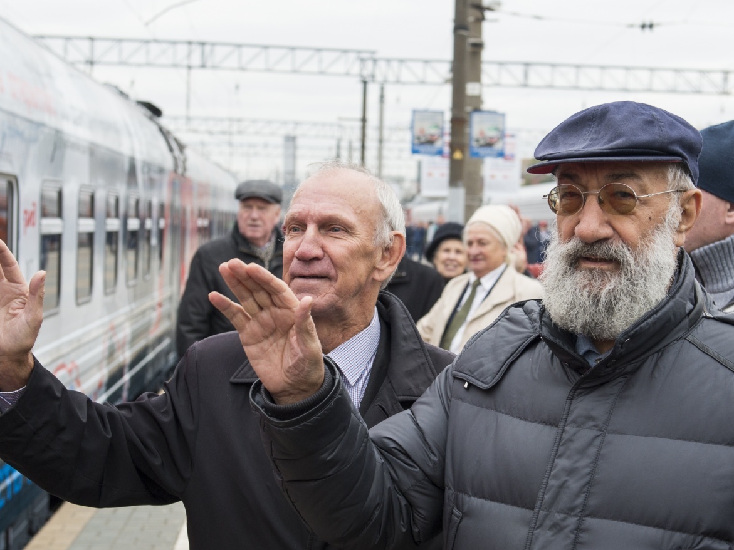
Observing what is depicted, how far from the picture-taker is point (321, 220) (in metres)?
2.75

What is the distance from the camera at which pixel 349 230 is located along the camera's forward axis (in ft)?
9.04

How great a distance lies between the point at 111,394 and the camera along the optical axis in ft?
34.8

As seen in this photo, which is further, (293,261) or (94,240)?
(94,240)

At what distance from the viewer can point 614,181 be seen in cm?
223

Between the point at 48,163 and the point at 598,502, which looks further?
the point at 48,163

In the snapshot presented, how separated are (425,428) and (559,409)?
38cm

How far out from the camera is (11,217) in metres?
6.91

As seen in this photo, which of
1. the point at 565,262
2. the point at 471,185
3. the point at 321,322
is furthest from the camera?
the point at 471,185

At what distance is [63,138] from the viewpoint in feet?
27.6

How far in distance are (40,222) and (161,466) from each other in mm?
5360

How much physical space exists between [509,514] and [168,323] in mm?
13426

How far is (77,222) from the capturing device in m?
8.92

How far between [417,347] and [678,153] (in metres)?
0.81

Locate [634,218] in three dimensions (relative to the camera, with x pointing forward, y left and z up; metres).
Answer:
(2.23, -0.50, 0.10)

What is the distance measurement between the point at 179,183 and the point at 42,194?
8.22 metres

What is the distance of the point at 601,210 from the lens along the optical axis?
7.39ft

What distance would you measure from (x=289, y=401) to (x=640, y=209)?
74 cm

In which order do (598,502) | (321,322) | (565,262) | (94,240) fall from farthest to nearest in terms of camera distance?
1. (94,240)
2. (321,322)
3. (565,262)
4. (598,502)

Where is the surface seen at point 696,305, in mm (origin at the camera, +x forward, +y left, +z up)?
(2132, -594, -55)

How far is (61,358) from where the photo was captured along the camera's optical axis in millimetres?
8480

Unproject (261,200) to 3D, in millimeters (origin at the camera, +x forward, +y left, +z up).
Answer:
(7983, 697, 493)

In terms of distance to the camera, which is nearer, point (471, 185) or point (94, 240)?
point (94, 240)
